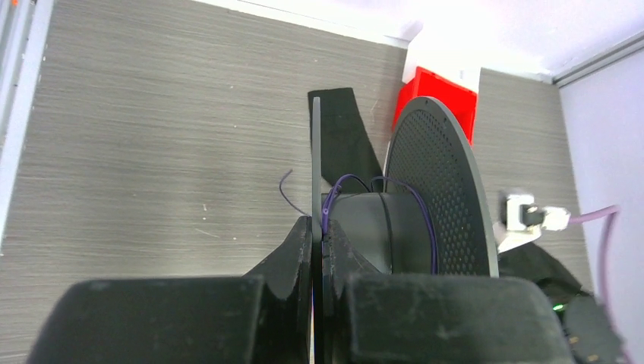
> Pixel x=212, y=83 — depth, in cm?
55.9 cm.
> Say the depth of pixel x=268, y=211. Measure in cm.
54.5 cm.
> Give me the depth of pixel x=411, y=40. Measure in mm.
726 mm.
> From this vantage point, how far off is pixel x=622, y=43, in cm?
74.3 cm.
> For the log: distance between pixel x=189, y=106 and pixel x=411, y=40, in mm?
497 mm.
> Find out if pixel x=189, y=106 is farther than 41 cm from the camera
Yes.
